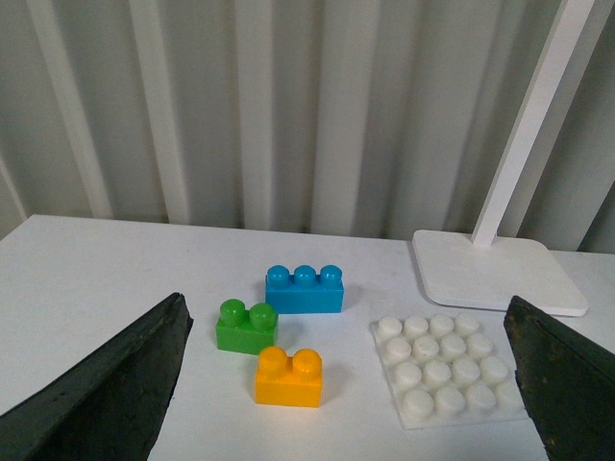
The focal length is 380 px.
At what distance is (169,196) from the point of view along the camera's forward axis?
0.667 m

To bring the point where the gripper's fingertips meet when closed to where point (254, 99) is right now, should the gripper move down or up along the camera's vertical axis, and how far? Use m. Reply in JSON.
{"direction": "up", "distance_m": 0.223}

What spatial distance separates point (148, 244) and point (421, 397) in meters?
0.460

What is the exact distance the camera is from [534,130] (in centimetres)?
50.1

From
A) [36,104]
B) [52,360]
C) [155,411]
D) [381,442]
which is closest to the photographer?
[155,411]

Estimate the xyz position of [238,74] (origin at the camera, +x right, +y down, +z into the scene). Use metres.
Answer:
(-0.099, -0.237, 0.560)

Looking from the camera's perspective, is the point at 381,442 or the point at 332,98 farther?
the point at 332,98

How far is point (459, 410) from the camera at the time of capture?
367 mm

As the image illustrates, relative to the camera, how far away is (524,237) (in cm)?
71.3

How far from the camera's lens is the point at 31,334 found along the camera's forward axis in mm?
446

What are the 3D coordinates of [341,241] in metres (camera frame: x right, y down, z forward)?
(0.061, 0.009, 0.664)

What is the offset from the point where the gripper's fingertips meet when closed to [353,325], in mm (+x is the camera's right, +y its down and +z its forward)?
(49, 94, 382)

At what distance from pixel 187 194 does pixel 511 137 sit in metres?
0.509

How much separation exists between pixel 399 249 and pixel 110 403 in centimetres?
61.9

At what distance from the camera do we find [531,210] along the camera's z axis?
683 millimetres

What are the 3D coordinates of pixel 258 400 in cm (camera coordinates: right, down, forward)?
(-4.8, 16.4, 38.1)

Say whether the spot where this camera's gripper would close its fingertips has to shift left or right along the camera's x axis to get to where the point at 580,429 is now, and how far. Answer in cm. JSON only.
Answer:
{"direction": "right", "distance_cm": 4.4}

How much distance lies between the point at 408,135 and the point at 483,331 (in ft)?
1.034

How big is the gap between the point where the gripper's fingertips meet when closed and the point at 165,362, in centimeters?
4.6

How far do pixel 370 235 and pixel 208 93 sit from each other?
37.0 cm

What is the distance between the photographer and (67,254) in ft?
1.887

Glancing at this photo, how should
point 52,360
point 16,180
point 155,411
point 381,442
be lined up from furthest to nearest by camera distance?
point 16,180 → point 52,360 → point 381,442 → point 155,411

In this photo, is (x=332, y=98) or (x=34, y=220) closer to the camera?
(x=332, y=98)

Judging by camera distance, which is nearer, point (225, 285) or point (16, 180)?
point (225, 285)

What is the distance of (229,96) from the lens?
0.599m

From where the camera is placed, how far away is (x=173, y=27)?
21.00 inches

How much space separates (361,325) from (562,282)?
0.316 metres
